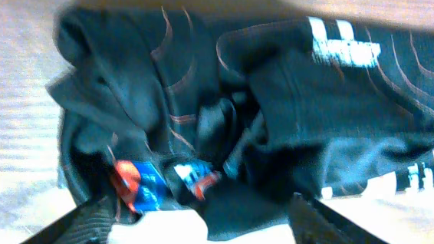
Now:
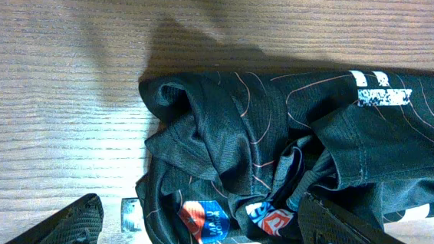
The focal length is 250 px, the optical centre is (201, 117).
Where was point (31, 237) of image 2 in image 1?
on the gripper
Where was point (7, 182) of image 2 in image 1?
[7, 141]
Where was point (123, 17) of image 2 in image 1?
out of view
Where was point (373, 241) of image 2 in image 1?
on the gripper
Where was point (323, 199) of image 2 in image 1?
on the gripper
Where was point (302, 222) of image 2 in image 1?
on the gripper
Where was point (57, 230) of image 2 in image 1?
on the gripper
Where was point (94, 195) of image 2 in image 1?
on the gripper
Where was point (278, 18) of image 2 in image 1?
out of view
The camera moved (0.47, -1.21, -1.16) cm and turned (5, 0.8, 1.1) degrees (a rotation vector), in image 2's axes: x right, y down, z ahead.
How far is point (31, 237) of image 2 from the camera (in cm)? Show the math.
In image 1: it moves with the camera, so can't triangulate
Depth ≈ 6.2 cm
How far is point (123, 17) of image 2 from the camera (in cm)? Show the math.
In image 1: out of view, so can't triangulate
Depth ≈ 14.3 cm
